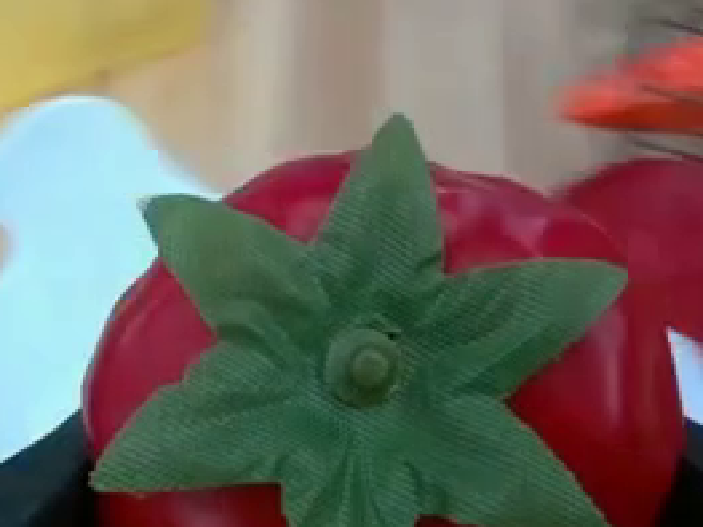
measured depth of the spot at pixel (46, 169): 243 millimetres
camera depth of the spot at pixel (319, 191): 87 millimetres
estimated 3D distance, the spot at pixel (49, 346) to the spot at pixel (439, 78): 173 millimetres
